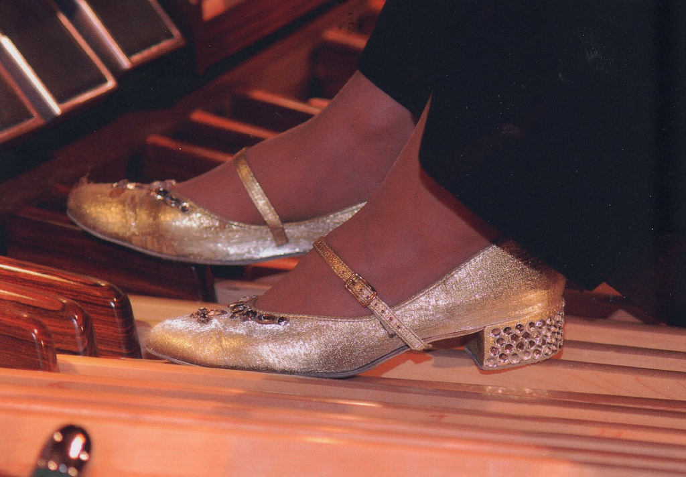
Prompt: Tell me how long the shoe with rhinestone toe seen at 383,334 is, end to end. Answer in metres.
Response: 0.243 m

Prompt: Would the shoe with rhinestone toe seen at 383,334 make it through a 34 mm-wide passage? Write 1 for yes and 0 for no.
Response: 0

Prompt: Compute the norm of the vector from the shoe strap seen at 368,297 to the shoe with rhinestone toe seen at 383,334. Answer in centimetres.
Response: 2.4 cm

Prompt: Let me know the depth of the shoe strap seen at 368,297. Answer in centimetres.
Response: 54.2 cm

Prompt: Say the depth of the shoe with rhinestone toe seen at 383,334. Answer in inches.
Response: 21.5 in

